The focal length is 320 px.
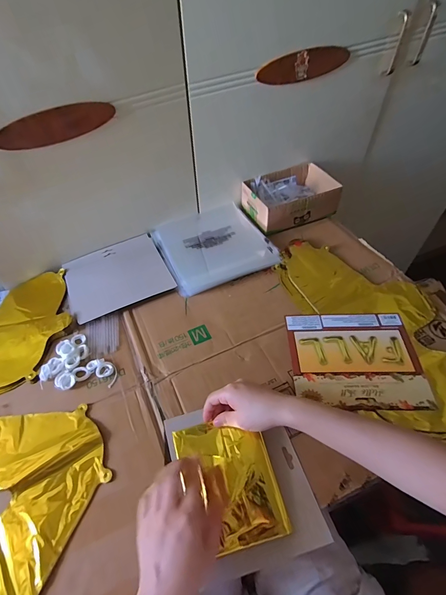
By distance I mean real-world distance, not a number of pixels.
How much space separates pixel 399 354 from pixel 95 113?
2.046 ft

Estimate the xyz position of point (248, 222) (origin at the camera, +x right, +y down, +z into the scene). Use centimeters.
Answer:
(5.4, -17.2, 72.9)

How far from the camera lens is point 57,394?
1.597ft

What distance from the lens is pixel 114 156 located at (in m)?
0.64

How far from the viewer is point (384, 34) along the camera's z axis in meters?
0.65

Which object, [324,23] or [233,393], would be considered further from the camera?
[324,23]

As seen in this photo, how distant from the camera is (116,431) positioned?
0.45 meters

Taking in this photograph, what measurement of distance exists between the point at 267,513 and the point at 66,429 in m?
0.30

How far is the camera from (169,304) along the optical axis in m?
0.60

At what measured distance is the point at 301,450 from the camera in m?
0.45

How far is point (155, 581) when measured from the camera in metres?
0.30

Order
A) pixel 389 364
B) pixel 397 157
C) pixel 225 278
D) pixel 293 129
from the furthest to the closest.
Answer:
1. pixel 397 157
2. pixel 293 129
3. pixel 225 278
4. pixel 389 364

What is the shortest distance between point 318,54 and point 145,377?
2.189 ft

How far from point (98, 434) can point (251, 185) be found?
60.0cm

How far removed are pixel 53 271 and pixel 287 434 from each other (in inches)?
22.19

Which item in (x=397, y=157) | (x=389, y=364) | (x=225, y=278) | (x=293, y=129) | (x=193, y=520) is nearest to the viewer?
(x=193, y=520)

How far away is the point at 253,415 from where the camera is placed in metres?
0.40

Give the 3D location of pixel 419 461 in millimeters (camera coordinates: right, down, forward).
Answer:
(205, 172, 353)

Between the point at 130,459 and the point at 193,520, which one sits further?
the point at 130,459

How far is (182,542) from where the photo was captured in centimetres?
31.7

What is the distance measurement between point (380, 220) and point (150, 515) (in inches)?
49.38

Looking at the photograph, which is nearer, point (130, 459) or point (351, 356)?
point (130, 459)

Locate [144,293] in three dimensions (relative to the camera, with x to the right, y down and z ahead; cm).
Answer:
(-15.8, -0.8, 61.7)
